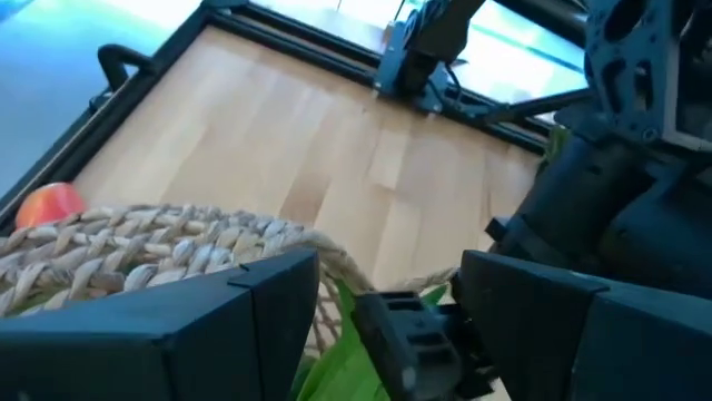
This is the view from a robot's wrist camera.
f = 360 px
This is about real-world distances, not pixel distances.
* **dist the spot at pixel <166, 78> to the spot at pixel <316, 143>:** 9.8 inches
* **the spot at pixel <592, 290> distance from viewpoint:** 2.5 inches
* **the spot at pixel <653, 225> z-depth:** 5.5 inches
* **distance between the spot at pixel <432, 191> and the spot at pixel <653, 225>:** 16.9 inches
* **farther one between the spot at pixel <166, 78> and the spot at pixel <504, 159>:** the spot at pixel <504, 159>
* **the spot at pixel <316, 143> compared to the spot at pixel <261, 295>, nearer:** the spot at pixel <261, 295>
* **sensor-to-spot at pixel <432, 191> distance:** 22.4 inches
